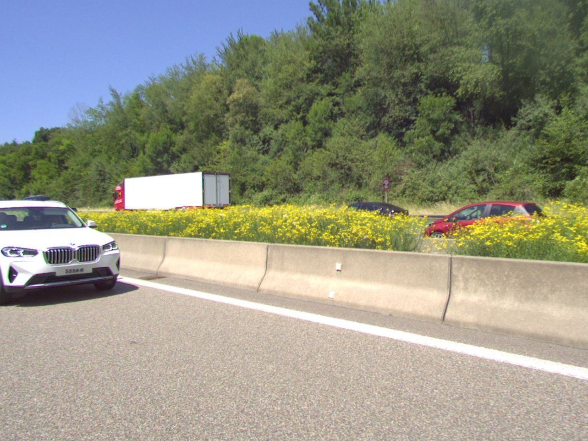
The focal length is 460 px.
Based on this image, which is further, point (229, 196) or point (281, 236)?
point (229, 196)

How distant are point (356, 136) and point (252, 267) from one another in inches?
1569

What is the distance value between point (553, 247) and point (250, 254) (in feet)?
16.4

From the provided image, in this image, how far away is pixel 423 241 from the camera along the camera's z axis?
7.14 metres

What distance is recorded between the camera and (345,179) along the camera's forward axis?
151 ft

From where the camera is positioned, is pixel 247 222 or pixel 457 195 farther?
pixel 457 195

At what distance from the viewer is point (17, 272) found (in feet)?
28.5

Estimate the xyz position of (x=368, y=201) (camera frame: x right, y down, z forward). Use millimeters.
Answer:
(6989, -1750, 42136)

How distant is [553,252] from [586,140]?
99.1 ft

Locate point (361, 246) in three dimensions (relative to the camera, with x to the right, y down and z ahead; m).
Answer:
(1.13, 0.42, 7.51)

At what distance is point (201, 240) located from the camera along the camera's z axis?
9.60 meters

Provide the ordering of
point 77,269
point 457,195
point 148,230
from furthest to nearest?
1. point 457,195
2. point 148,230
3. point 77,269

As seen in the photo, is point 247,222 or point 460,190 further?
point 460,190

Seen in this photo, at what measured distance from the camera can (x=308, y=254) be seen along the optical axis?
290 inches

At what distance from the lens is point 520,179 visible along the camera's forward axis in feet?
103

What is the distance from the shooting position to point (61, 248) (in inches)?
352

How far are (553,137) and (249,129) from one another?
40686 mm

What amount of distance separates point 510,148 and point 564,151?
11.7 ft

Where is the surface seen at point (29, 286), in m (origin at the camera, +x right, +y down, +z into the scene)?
(-5.16, 1.25, 9.40)

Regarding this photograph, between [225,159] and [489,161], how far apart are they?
137ft

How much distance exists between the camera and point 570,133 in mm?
28330

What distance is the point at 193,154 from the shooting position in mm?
67051

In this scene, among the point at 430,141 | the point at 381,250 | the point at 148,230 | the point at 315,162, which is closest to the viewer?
the point at 381,250
